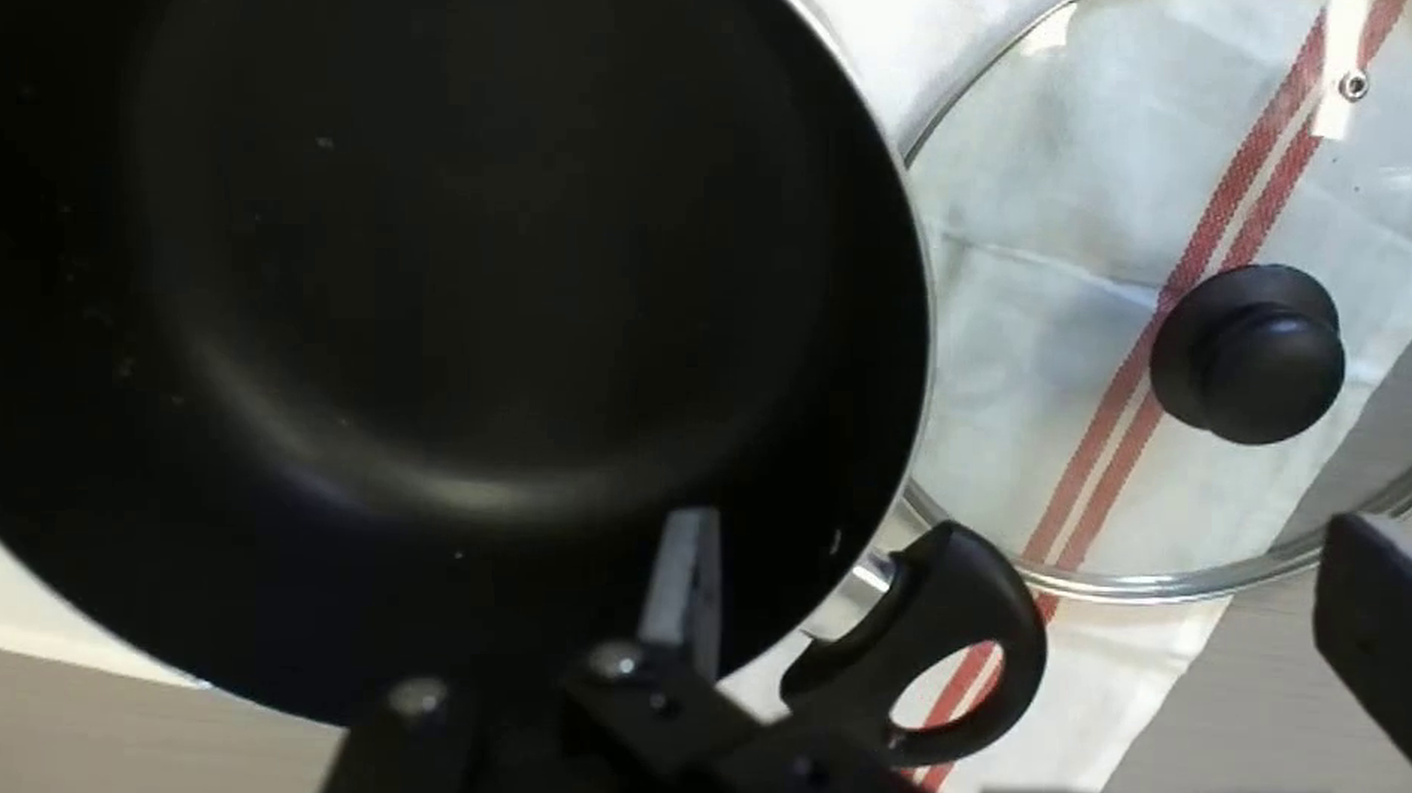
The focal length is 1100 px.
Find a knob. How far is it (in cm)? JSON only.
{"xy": [1261, 360], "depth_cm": 33.5}
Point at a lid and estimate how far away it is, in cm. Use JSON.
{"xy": [1164, 226], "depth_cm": 36.6}
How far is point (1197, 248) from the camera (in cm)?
37.1
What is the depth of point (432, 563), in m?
0.385
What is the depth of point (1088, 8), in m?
0.331
